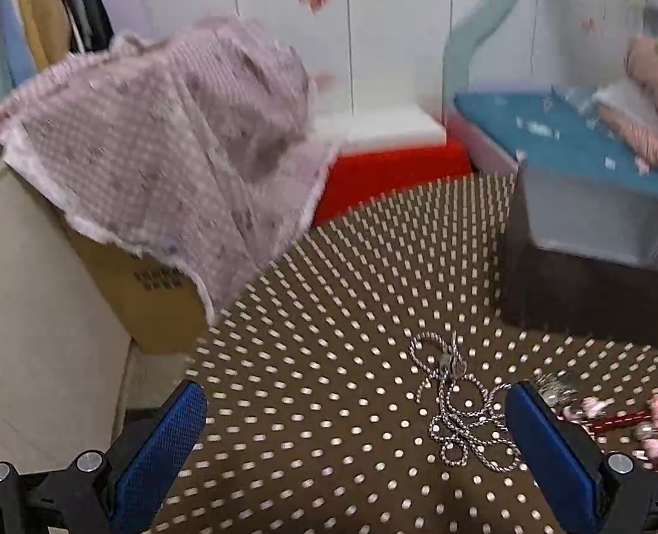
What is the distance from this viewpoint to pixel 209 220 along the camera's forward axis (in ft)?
2.325

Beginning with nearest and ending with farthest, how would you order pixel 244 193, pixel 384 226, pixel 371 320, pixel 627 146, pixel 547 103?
pixel 371 320 < pixel 384 226 < pixel 244 193 < pixel 627 146 < pixel 547 103

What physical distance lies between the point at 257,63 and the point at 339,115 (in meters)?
0.509

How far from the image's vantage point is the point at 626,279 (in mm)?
158

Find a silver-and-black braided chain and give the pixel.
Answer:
(462,416)

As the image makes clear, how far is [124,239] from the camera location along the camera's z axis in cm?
74.5

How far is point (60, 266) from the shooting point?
746mm

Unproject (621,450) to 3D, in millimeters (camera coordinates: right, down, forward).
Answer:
(160, 101, 138)

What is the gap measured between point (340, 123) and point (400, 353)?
123.4 centimetres

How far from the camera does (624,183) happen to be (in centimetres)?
82.4

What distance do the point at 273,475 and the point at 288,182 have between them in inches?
40.56

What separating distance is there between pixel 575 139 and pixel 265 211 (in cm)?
106.2

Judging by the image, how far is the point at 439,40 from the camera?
3.967 ft

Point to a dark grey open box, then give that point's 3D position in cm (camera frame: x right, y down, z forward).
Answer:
(598, 259), at (14.1, -0.5, 15.9)

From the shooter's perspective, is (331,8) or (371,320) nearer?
(371,320)

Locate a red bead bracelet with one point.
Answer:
(623,423)

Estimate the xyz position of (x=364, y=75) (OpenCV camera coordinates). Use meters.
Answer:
(0.126, -0.746, 1.301)

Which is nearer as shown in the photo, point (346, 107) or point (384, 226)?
point (384, 226)

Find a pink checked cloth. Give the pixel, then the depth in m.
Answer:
[174, 131], 0.614 m

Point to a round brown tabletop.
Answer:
[331,495]

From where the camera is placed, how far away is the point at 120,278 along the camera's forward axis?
88.7 cm

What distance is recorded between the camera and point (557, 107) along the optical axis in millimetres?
1245
